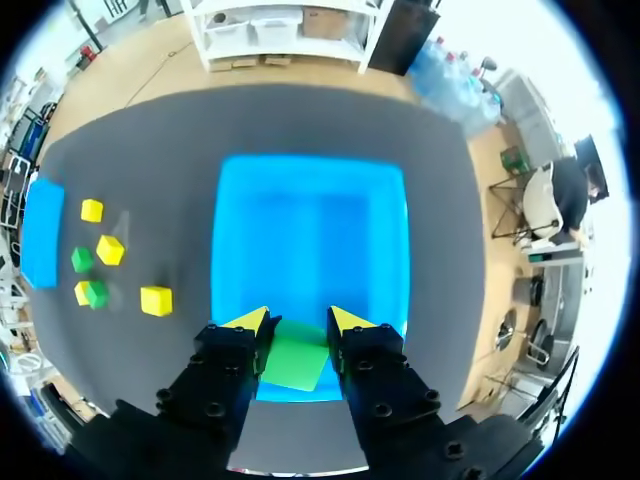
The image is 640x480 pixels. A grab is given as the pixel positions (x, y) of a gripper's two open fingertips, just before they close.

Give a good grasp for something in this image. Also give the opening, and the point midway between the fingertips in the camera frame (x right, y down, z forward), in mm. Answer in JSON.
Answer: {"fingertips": [[146, 284], [177, 313]], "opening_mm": 60, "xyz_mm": [-186, 83, 212]}

